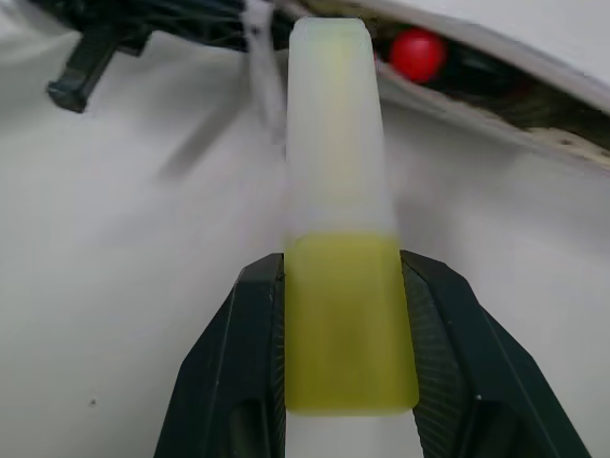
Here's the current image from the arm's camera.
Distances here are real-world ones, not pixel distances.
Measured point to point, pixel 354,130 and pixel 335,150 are 8mm apart.
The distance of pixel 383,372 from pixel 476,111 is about 114mm.
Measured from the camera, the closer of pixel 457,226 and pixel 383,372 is pixel 383,372.
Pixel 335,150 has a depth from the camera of 101mm.
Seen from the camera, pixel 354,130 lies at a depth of 104mm.
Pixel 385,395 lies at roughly 74mm from the camera.
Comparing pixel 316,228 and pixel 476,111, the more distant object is pixel 476,111.
